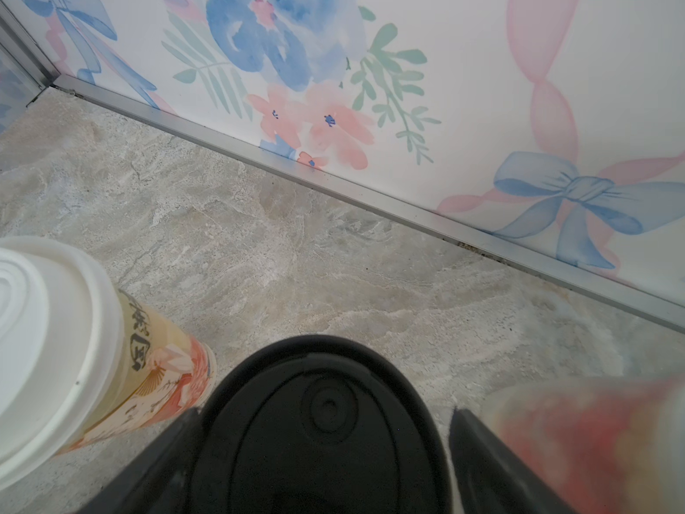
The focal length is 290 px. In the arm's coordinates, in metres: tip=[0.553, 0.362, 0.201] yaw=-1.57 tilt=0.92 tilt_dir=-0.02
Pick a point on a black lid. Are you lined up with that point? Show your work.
Black lid: pixel (322, 431)
Where the gripper would land if lowered vertically: (334, 425)
Error right in the picture ≈ -0.004 m
Error up in the picture ≈ -0.001 m
Picture right, in the arm's axes = (cos(yaw), sin(yaw)) = (cos(-1.57), sin(-1.57)) = (0.001, -1.000)
Picture up, in the arm's axes = (-sin(yaw), cos(yaw)) = (1.000, 0.001)
Move = error right * picture right + error up * picture up = -0.004 * (0.001, -1.000) + (-0.001) * (1.000, 0.001) = (-0.001, 0.004) m
Target = tip + move = (0.553, 0.362) + (-0.001, 0.004) = (0.552, 0.366) m
Length of the move = sqrt((-0.001)^2 + 0.004^2) = 0.004 m
Lined up (within 0.02 m)? 0.004 < 0.02, so yes
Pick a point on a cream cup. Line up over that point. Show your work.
Cream cup: pixel (24, 349)
Where the gripper would land if lowered vertically: (334, 425)
Error right in the picture ≈ -0.105 m
Error up in the picture ≈ 0.020 m
Picture right, in the arm's axes = (cos(yaw), sin(yaw)) = (cos(-1.57), sin(-1.57)) = (0.001, -1.000)
Picture up, in the arm's axes = (-sin(yaw), cos(yaw)) = (1.000, 0.001)
Move = error right * picture right + error up * picture up = -0.105 * (0.001, -1.000) + 0.020 * (1.000, 0.001) = (0.020, 0.105) m
Target = tip + move = (0.553, 0.362) + (0.020, 0.105) = (0.573, 0.467) m
Length of the move = sqrt(0.020^2 + 0.105^2) = 0.107 m
Lined up before the move (within 0.02 m)? 0.107 >= 0.02, so no
